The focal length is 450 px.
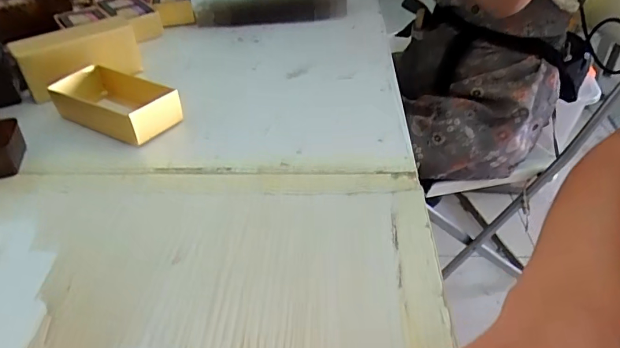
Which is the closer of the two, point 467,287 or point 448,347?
point 448,347

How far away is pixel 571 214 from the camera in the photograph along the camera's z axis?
0.926 feet

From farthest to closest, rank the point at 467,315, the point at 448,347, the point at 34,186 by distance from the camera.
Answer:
the point at 467,315, the point at 34,186, the point at 448,347

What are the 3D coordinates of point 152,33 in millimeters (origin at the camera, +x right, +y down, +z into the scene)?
(-205, -184, 585)

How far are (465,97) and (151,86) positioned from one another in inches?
20.87

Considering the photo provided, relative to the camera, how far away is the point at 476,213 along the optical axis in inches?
52.29

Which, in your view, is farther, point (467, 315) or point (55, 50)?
point (467, 315)

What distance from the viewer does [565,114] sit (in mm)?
1198

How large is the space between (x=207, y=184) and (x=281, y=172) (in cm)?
5.8

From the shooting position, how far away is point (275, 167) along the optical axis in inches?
14.11

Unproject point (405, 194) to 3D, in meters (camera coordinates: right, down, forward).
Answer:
(0.070, 0.015, 0.327)

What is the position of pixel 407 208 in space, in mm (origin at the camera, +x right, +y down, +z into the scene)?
(68, 24, 313)

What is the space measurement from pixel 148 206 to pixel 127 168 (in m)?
0.054

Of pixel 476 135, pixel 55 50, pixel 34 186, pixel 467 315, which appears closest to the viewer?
pixel 34 186

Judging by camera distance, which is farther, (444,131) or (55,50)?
(444,131)

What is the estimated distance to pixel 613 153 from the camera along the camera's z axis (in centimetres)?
30.6

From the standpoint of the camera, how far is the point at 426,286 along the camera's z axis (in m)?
0.263

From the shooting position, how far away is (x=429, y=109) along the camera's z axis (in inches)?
30.17

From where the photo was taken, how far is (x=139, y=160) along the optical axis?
1.225 feet

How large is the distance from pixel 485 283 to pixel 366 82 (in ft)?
2.926

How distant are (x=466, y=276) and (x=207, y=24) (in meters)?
0.926

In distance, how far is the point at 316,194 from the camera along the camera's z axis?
33.2cm

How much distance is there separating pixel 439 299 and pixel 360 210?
3.34 inches
